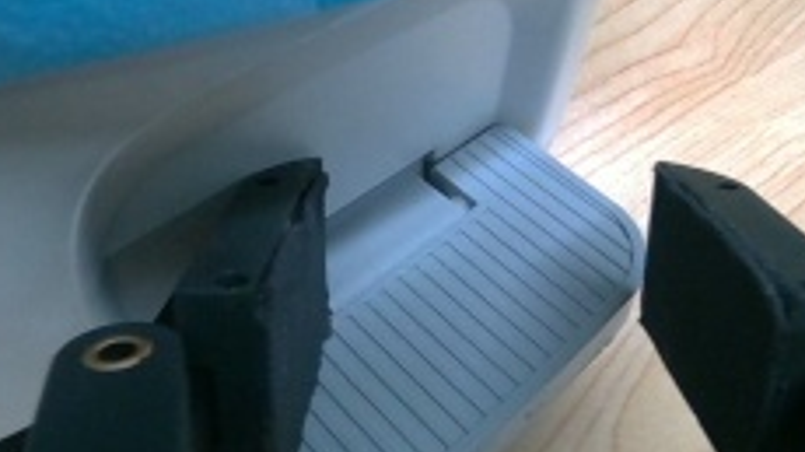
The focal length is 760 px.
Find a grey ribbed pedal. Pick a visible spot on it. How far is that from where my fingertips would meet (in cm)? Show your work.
Where the fingertips would meet: pixel (478, 229), depth ≈ 11.4 cm
Grey ribbed pedal: pixel (481, 324), depth ≈ 9.5 cm
Ahead = object depth − fingertip depth = 9.5 − 11.4 = -1.9 cm
Right of the fingertips ≈ -0.1 cm
Down from the fingertips ≈ 1.1 cm
Straight-line distance = √(ahead² + right² + down²) = √((-1.9)² + (-0.1)² + 1.1²) = 2.2 cm
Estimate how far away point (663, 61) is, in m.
0.191
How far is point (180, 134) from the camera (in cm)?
8.3
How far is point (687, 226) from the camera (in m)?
0.088
